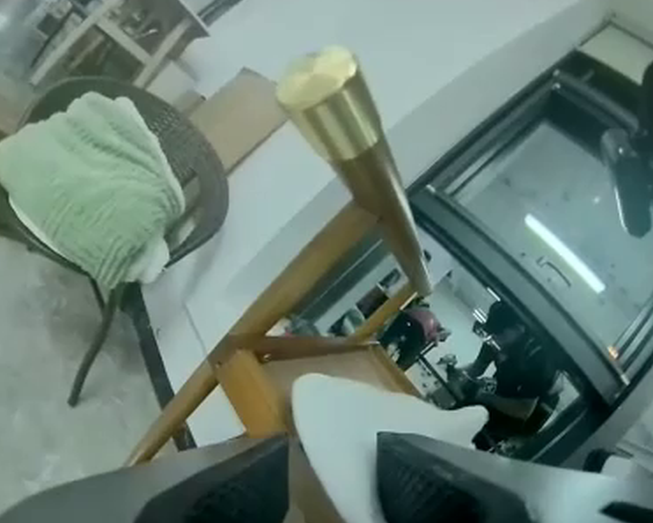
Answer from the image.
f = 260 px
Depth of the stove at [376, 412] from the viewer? This photo doesn't show any stove.
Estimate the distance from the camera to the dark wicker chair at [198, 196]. Approximately 766 millimetres.
